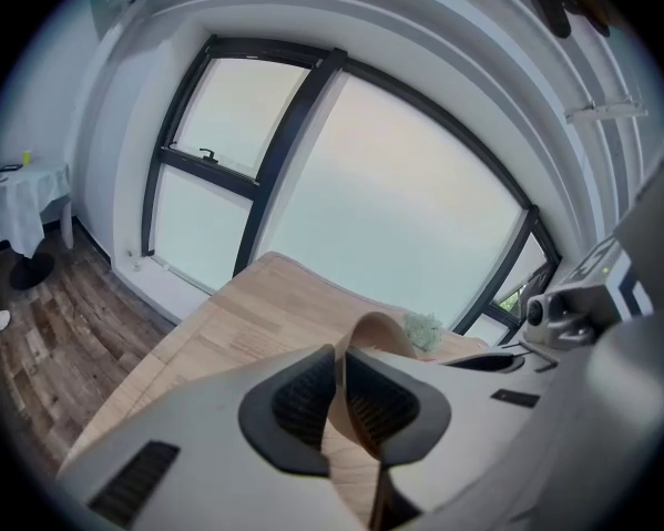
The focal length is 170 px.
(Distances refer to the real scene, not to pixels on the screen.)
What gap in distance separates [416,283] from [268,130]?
126.1cm

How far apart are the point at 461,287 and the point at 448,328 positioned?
377mm

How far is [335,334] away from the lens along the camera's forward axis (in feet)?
1.284

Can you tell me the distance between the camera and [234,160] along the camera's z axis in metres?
0.779

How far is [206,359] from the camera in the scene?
201 millimetres

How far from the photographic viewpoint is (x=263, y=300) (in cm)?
37.6

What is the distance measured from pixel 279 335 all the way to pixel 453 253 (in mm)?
1107

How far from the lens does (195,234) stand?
91.1 centimetres

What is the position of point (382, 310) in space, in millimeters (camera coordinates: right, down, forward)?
(191, 172, 602)

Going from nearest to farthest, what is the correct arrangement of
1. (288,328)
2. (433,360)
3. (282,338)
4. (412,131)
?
(282,338), (288,328), (433,360), (412,131)

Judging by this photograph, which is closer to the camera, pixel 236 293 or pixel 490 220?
pixel 236 293

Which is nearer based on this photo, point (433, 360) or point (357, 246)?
point (433, 360)

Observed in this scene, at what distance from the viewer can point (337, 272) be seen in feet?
3.296

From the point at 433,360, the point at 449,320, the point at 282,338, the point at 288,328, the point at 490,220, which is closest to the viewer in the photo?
the point at 282,338

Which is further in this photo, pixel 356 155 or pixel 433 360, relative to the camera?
pixel 356 155

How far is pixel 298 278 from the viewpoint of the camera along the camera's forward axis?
1.775ft

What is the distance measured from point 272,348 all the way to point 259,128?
1034mm

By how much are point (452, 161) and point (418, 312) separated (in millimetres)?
1009

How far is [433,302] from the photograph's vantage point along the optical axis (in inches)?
41.79

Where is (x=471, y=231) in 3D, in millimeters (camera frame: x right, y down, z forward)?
(903, -216, 877)

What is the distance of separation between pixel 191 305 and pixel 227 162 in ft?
3.007

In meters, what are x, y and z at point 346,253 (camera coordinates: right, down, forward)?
(0.083, -0.071, 0.962)

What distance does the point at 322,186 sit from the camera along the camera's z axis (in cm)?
83.8
